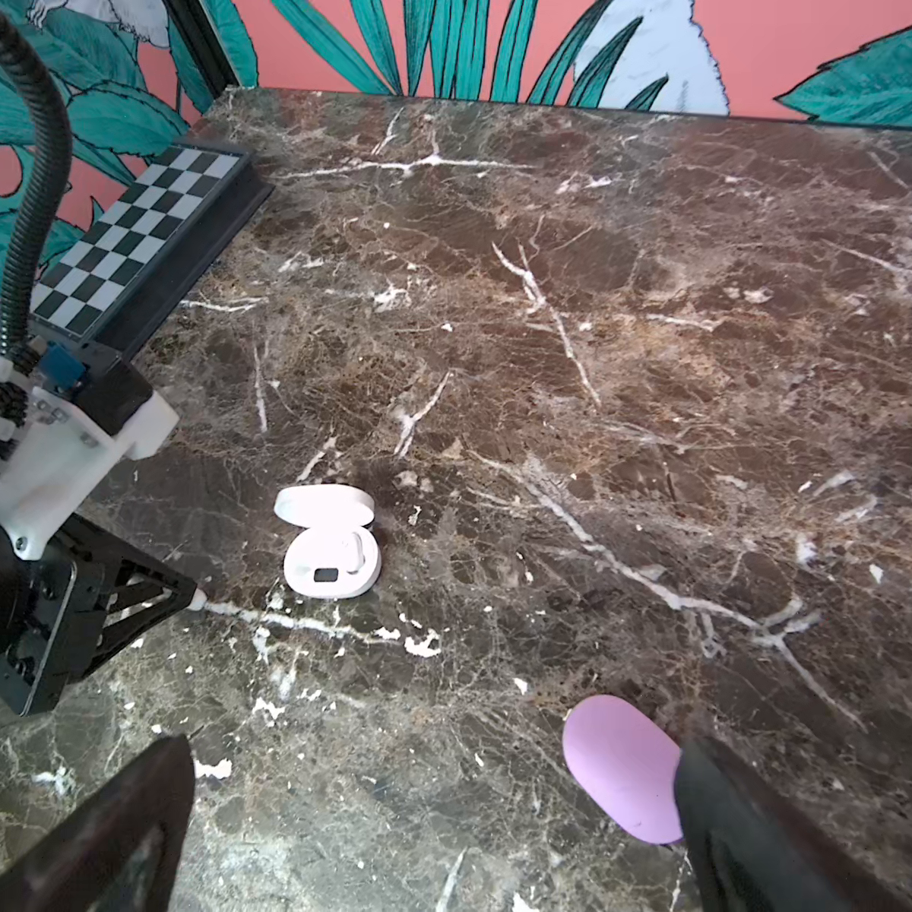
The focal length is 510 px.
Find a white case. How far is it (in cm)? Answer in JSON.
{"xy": [330, 553], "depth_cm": 30.7}
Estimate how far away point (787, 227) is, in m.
0.356
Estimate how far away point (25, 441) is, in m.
0.223
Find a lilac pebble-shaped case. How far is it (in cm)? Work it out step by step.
Pixel: (623, 777)
Edge pixels: (597, 803), (666, 734)
Apparent size = sqrt((666 - 597)^2 + (803 - 734)^2) = 98 px
Real size ≈ 4.1 cm
Depth = focal length * real size / apparent size = 510 * 4.1 / 98 = 21.3 cm
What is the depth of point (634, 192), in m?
0.405
